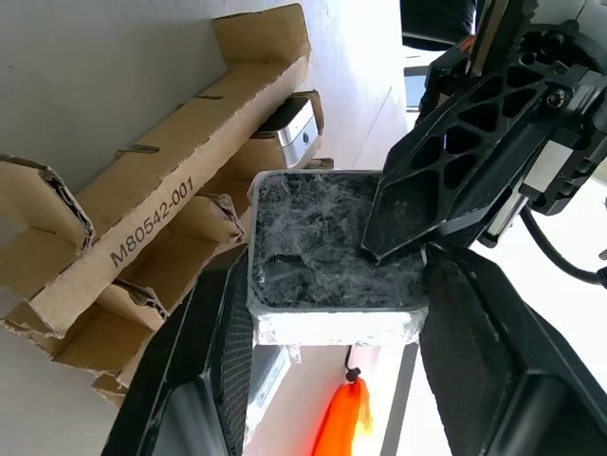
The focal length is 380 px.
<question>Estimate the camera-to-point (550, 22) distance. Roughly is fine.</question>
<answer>About 11 cm from the camera.</answer>
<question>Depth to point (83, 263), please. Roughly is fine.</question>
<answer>About 10 cm from the camera.</answer>
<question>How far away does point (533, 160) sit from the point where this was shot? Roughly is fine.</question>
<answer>Somewhere near 11 cm.</answer>
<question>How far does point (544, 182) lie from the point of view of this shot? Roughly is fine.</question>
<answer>It's about 11 cm away.</answer>
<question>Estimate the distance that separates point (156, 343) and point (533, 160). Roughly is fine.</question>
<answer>Estimated: 11 cm.</answer>
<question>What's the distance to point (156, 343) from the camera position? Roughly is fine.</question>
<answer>It's about 6 cm away.</answer>
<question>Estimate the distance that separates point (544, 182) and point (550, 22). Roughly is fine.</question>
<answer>Just about 5 cm.</answer>
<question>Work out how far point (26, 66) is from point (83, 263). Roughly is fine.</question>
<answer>Straight line: 7 cm.</answer>
